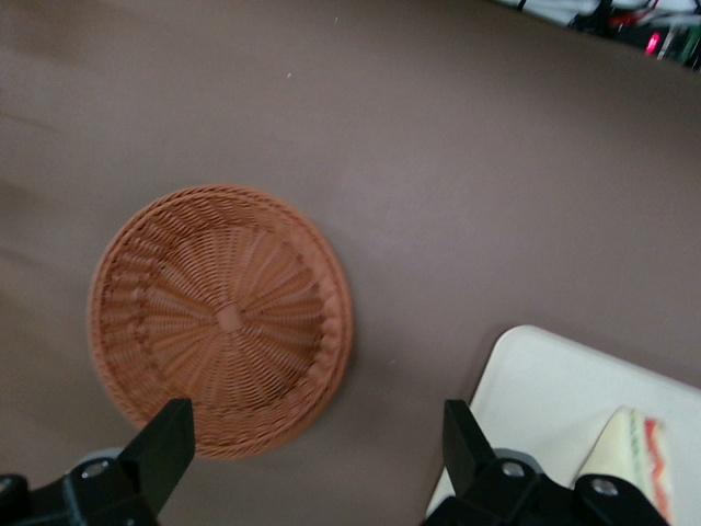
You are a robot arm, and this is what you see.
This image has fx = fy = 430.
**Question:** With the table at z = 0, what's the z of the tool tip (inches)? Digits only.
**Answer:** 13.0

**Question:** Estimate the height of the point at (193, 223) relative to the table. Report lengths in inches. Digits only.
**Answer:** 0.8

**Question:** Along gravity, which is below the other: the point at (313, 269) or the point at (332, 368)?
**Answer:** point at (313, 269)

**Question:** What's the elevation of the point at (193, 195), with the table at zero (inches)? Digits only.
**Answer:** 2.0

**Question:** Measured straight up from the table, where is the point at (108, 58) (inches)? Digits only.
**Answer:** 0.0

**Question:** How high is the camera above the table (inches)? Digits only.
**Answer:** 19.3

